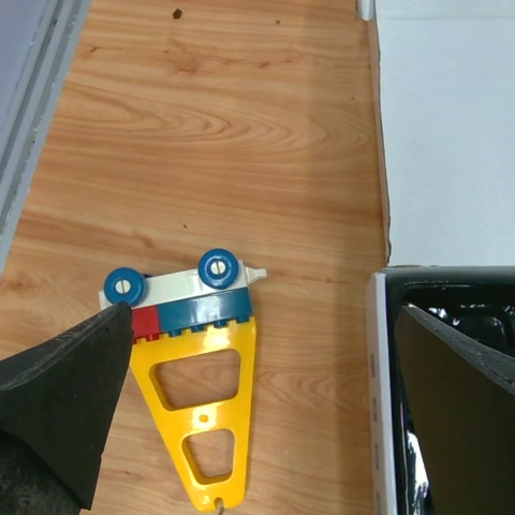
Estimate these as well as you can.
the box lid at <488, 201> side relative to gripper (left/right) ... right
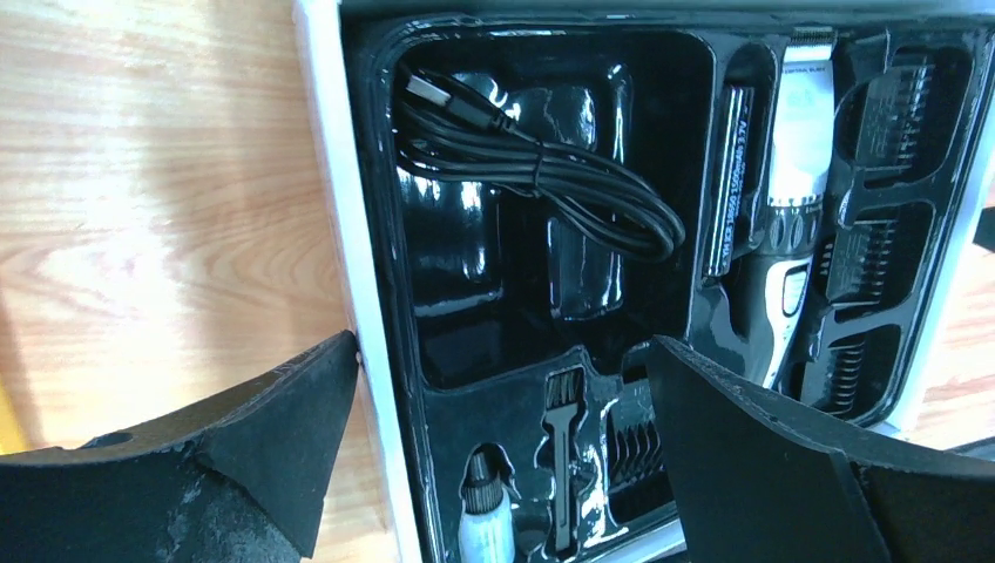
the small brush at <564, 386> side relative to gripper (left/right) ... right
